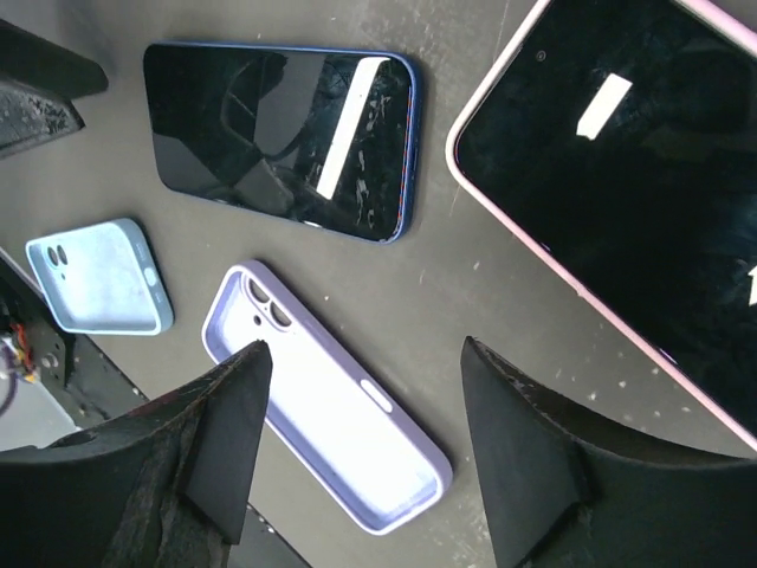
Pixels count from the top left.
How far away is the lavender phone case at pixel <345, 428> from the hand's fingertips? 110 millimetres
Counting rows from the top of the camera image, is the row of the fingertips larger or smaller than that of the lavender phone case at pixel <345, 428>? smaller
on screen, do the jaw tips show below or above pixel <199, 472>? above
